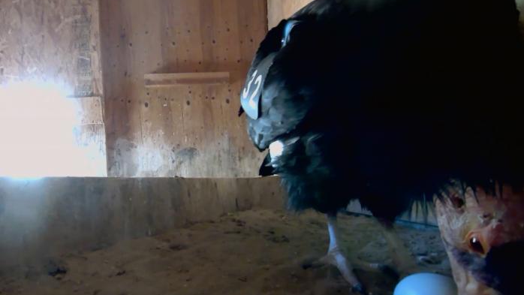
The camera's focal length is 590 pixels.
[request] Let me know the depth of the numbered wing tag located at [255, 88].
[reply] It's about 1.064 m away.
